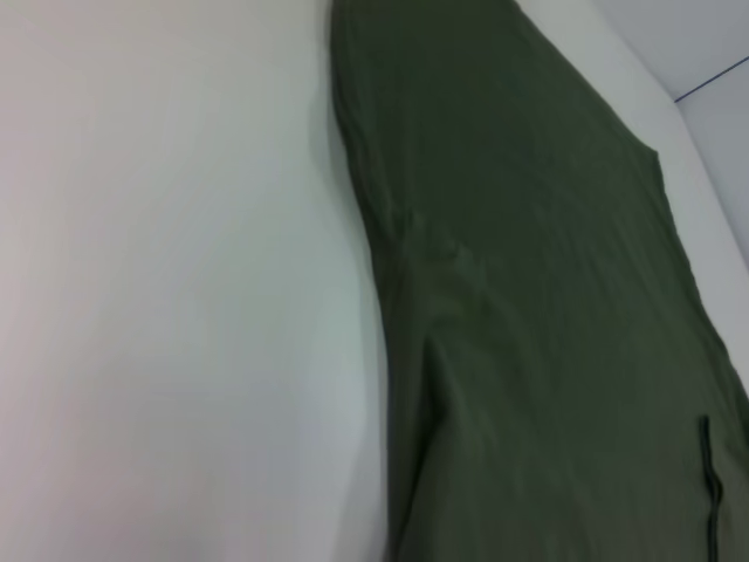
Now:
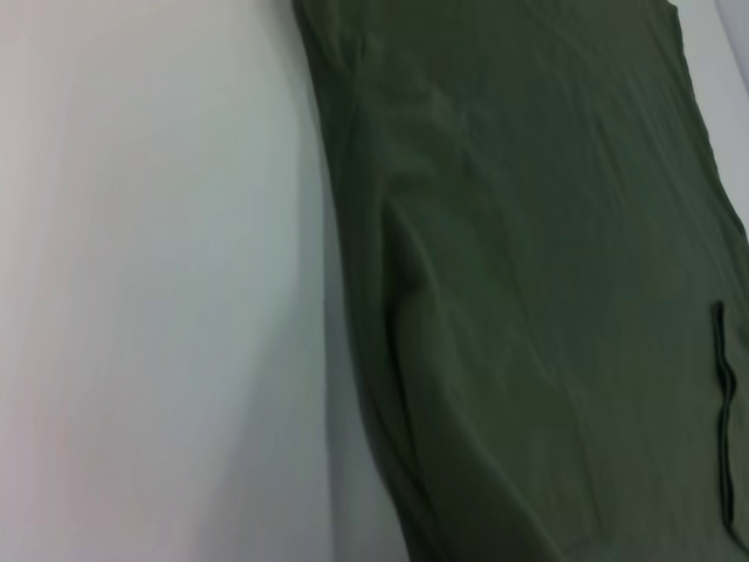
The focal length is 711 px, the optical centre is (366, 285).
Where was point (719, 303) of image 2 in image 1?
[704, 417]
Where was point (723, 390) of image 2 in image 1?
[711, 497]
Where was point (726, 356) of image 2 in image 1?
[713, 466]
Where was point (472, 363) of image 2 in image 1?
[497, 470]
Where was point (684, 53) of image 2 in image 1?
[665, 192]
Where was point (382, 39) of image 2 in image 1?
[419, 210]
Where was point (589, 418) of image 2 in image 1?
[593, 519]
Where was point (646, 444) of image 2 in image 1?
[643, 543]
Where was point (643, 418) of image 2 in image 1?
[639, 520]
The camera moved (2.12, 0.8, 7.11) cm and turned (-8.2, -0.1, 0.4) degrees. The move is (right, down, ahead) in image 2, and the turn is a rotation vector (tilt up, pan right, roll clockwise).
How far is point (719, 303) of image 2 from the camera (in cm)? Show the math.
In image 1: (704, 417)
Lens distortion: small
With the camera's turn undone = (704, 417) rotated by (8.2, 0.1, -0.4) degrees = (701, 312)
Shift in x = 701 - 719 = -18 px
Pixels from centre = 701 - 366 = 335 px
Depth = (focal length * move right - pixels from centre * move ahead) / shift = (711 * 2.12 - 335 * 7.11) / (-18) = (1507.32 - 2381.85) / (-18) = -874.53 / (-18) = 48.6 cm
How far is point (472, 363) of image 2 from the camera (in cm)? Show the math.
In image 1: (497, 470)
Lens distortion: small
With the camera's turn undone = (497, 470) rotated by (8.2, 0.1, -0.4) degrees = (496, 364)
Shift in x = 496 - 472 = 24 px
Pixels from centre = 496 - 366 = 130 px
Depth = (focal length * move right - pixels from centre * move ahead) / shift = (711 * 2.12 - 130 * 7.11) / 24 = (1507.32 - 924.3) / 24 = 583.02 / 24 = 24.3 cm
